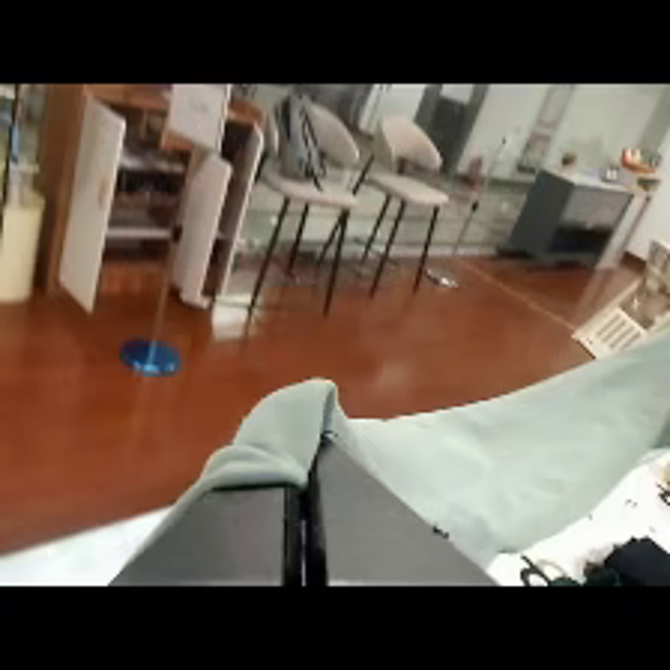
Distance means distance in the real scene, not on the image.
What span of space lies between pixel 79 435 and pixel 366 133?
9.074ft

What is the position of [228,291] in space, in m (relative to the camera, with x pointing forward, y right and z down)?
(4.003, -0.464, -0.307)

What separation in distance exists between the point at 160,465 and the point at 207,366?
0.78m

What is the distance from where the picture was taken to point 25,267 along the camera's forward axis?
328.0 centimetres

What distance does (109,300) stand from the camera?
3.48 metres

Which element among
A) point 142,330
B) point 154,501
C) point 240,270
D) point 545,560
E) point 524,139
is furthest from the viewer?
point 524,139

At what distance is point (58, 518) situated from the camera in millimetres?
2145

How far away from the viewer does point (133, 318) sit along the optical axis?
3.39 meters

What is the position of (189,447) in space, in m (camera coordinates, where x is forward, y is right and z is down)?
(2.644, -0.450, 0.370)

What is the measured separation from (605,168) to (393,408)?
13.996ft

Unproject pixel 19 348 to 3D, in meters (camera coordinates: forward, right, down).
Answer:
(2.887, -1.177, 0.007)

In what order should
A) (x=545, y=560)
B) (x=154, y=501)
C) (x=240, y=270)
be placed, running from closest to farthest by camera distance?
(x=545, y=560), (x=154, y=501), (x=240, y=270)

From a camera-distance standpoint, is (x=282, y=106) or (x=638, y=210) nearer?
(x=282, y=106)

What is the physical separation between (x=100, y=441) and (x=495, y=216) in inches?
170.29

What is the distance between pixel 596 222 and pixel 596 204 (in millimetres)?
201

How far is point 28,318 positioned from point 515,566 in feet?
8.30

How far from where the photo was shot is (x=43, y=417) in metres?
2.55

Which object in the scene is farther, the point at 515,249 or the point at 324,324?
the point at 515,249

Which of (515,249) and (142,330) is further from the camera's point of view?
(515,249)

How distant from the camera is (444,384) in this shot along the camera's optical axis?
3787 mm

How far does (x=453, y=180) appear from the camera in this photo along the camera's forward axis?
211.77 inches

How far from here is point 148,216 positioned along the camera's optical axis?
3.69 m

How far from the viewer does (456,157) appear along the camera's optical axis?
5.27 m
